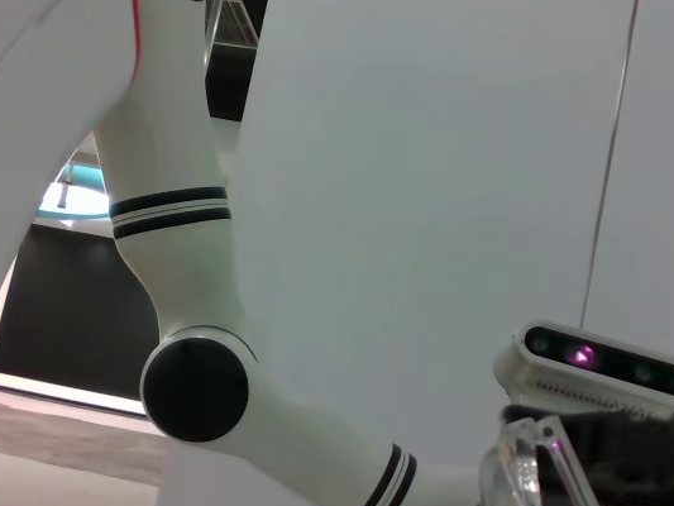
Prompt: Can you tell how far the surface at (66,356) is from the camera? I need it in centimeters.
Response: I'd say 306.3 centimeters.

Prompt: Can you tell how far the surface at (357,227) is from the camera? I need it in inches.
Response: 27.6 inches from the camera.

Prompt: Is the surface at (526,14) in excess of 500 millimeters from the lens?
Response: yes

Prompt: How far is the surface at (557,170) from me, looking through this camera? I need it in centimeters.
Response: It's about 69.8 centimeters away.

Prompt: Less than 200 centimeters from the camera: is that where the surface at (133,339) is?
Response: no

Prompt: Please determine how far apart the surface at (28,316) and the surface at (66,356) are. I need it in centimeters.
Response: Best guess: 21.6 centimeters.

